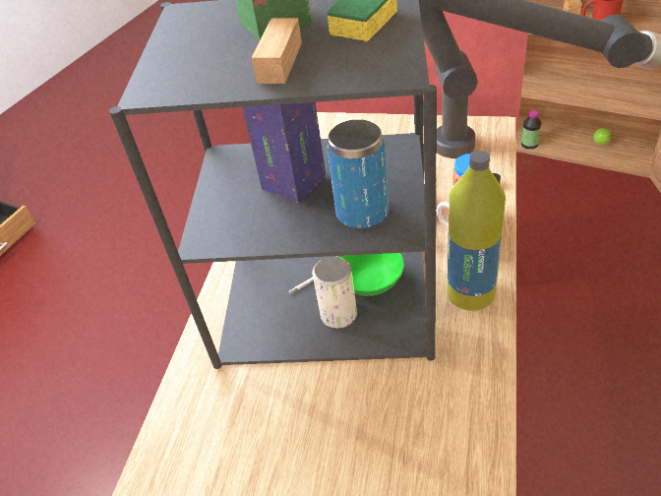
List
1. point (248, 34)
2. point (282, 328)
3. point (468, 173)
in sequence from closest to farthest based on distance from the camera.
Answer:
point (248, 34), point (468, 173), point (282, 328)

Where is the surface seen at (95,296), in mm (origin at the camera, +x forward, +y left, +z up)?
(2276, 802, -167)

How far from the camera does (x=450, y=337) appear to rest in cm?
113.6

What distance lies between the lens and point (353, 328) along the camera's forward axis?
116.3 cm

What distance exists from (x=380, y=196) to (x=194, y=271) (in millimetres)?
1491

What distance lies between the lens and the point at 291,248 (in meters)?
0.954

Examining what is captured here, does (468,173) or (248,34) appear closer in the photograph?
(248,34)

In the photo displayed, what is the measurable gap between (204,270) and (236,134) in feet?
2.642

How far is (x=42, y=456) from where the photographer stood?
6.108 ft

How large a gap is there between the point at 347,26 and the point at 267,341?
0.571 m

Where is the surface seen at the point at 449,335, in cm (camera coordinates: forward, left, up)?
(114.0, -20.6, -15.2)

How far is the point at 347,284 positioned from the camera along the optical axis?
1.098m

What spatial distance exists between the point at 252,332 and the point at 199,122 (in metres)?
0.377

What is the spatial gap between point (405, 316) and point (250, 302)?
29.1 cm

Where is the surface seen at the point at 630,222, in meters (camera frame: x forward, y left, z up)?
(2.244, -1.037, 0.086)

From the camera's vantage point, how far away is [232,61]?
836mm

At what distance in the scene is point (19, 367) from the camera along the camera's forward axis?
2.094m

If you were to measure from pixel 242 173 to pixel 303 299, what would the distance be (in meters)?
0.272

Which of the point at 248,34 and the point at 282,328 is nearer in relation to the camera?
the point at 248,34

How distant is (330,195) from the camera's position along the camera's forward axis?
1.028m

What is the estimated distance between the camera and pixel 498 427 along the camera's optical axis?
1.006 metres

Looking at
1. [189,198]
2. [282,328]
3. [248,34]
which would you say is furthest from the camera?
[189,198]
